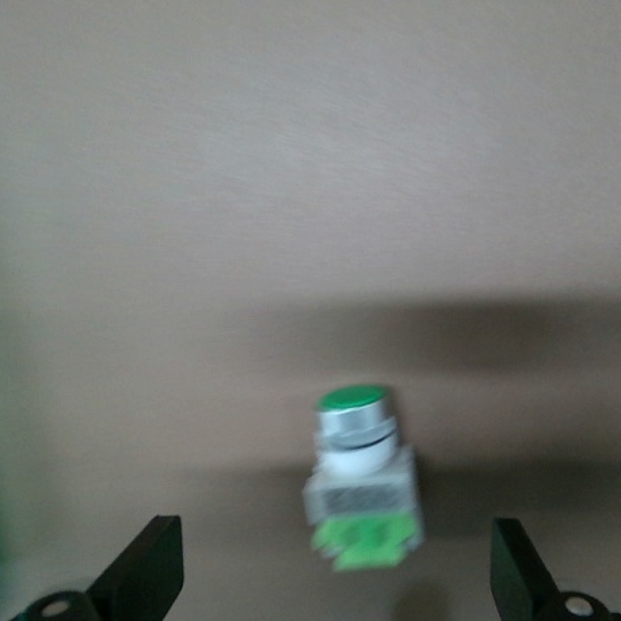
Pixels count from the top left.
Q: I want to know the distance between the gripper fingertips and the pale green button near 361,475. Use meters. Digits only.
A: 0.033
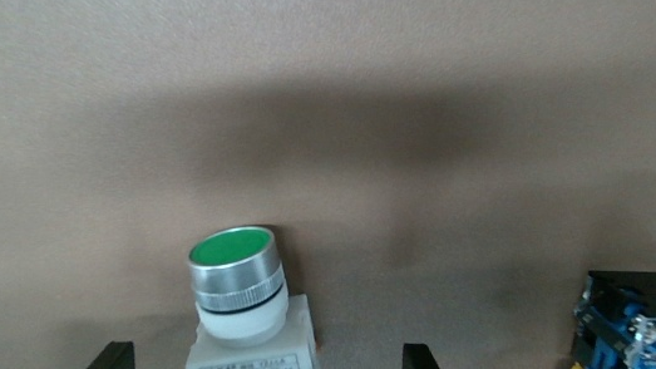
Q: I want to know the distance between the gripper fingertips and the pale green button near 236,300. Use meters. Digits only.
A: 0.035
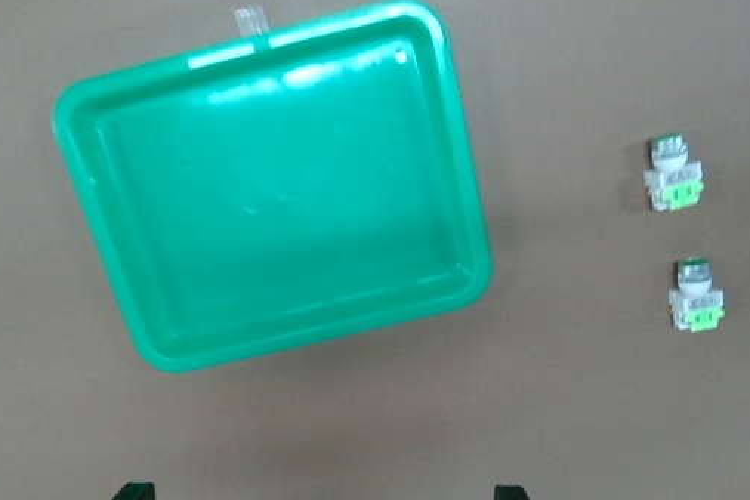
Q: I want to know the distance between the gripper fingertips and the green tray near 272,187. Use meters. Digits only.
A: 0.385
